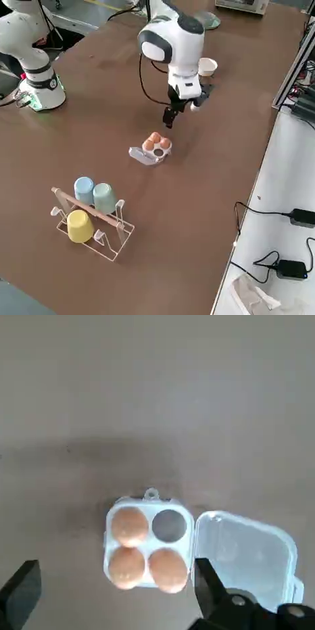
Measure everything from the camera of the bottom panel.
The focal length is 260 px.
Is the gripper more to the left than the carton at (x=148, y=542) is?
yes
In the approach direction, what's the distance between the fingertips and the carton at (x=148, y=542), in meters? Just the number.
0.149
